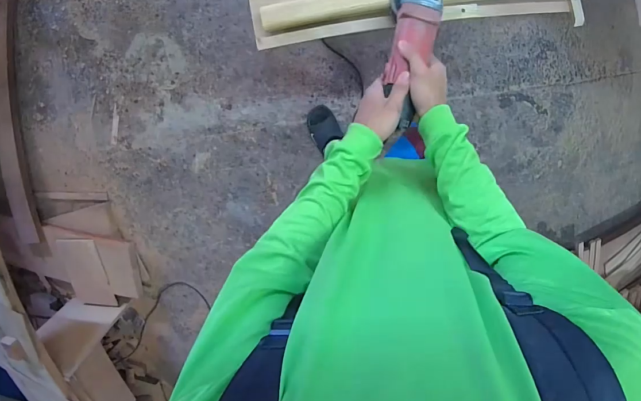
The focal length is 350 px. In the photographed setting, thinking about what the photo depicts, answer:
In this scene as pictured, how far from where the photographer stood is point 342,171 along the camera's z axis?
1.541 ft

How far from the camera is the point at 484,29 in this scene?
1.25 meters

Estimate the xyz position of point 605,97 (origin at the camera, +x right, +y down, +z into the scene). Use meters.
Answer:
(1.445, -0.440, 1.295)

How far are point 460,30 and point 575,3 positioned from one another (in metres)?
0.78

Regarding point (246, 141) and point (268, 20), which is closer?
point (268, 20)

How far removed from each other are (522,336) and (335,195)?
0.31 m

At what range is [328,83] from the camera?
1378 mm

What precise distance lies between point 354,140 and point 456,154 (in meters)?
0.14

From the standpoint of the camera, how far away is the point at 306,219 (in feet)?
1.52

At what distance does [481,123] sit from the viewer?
1382 mm

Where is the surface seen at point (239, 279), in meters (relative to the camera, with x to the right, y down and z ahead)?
(-0.097, 0.098, 0.414)

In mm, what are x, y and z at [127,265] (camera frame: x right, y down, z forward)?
(-939, 357, 1542)

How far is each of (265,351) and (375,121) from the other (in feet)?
1.08

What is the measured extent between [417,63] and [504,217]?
246 millimetres

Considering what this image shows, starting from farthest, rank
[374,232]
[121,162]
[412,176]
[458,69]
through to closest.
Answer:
[121,162] → [458,69] → [412,176] → [374,232]

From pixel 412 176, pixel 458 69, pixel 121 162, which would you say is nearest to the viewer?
pixel 412 176

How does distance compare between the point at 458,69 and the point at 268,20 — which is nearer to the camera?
the point at 268,20

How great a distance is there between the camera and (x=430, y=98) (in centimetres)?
46.9

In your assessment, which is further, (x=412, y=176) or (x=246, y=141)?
(x=246, y=141)

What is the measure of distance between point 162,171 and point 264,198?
488mm

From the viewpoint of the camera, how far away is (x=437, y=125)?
1.528 feet

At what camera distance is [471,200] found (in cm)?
43.4

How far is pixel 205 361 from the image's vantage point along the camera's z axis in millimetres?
303
